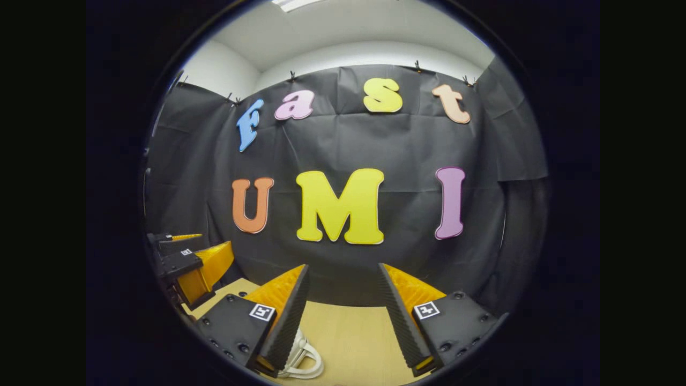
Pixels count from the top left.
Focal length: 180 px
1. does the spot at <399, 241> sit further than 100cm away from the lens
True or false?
False
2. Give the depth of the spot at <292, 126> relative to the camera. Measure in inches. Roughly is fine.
31in
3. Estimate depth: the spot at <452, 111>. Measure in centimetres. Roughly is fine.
66cm
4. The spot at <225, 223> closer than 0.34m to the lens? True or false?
False
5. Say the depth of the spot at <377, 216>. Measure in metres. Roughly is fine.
0.63m
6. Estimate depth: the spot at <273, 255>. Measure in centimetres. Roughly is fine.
72cm
